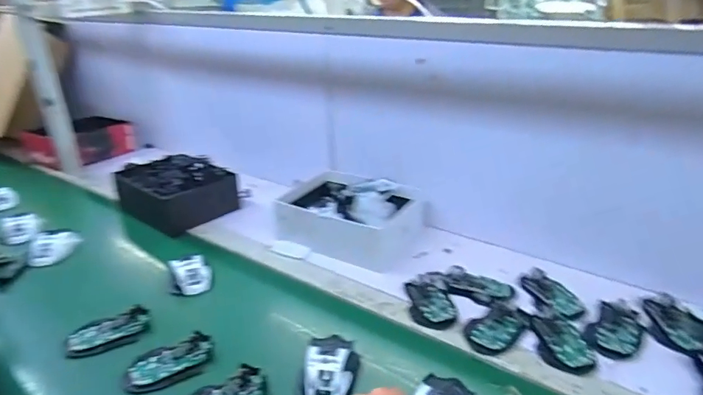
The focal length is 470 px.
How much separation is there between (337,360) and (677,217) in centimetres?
80.5

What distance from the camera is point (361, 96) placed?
3.133 ft

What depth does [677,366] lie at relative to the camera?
0.599 m

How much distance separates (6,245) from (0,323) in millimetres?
172

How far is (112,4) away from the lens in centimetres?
118.3

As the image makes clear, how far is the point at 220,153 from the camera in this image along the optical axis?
1.569 m

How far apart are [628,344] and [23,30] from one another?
1.424 m

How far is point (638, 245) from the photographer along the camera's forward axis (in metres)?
1.017

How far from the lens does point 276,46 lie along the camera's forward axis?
1445 mm

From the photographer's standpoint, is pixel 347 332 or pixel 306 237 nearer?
pixel 347 332

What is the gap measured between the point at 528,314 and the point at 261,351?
15.58 inches

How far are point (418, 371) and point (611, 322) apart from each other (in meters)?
0.303

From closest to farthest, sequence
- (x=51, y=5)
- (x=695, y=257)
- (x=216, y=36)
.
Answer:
(x=695, y=257)
(x=51, y=5)
(x=216, y=36)

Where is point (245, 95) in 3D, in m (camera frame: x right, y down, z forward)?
(-0.343, -0.331, 1.513)

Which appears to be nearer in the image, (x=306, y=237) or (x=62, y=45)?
(x=306, y=237)

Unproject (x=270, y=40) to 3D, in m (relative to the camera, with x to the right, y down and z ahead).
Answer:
(-0.251, -0.482, 1.436)

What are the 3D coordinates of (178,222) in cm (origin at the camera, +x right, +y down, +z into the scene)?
(-39.1, 5.6, 105.5)

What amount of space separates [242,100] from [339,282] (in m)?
0.911

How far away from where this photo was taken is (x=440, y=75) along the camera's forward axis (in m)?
0.870

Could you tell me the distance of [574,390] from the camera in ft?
1.906

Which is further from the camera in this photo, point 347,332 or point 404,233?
point 404,233

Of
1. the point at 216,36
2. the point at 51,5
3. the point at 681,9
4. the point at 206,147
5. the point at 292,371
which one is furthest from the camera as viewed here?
the point at 681,9

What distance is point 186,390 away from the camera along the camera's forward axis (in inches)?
23.24
